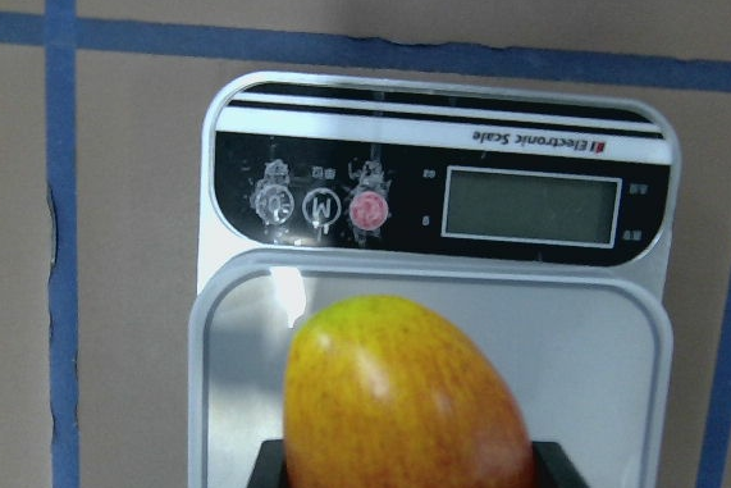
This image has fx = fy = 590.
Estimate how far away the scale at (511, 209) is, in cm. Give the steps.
True size ≈ 13.6 cm
Edges: (199, 290), (663, 309)
Size in the image = √((663 − 199)² + (309 − 290)²) = 464 px
Depth = focal length × true size ÷ size in the image = 590 × 13.6 ÷ 464 = 17.3 cm
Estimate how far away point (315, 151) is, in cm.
17.9
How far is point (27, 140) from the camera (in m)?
0.197
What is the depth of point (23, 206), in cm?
20.0
